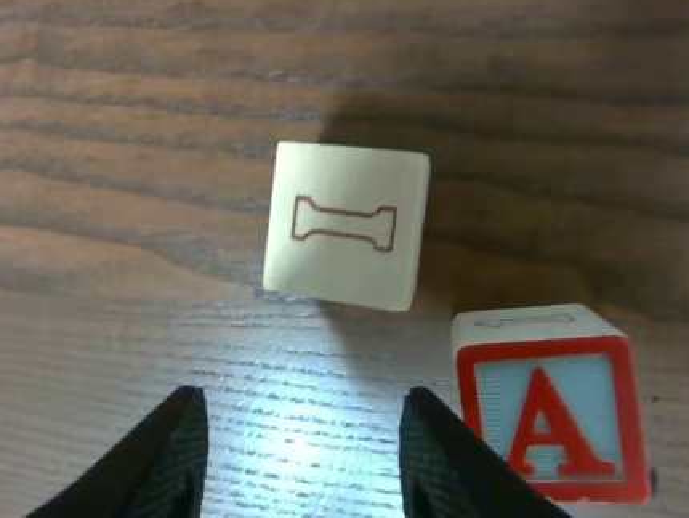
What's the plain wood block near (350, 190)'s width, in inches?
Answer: roughly 1.2 in
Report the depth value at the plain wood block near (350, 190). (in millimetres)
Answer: I'd say 99 mm.
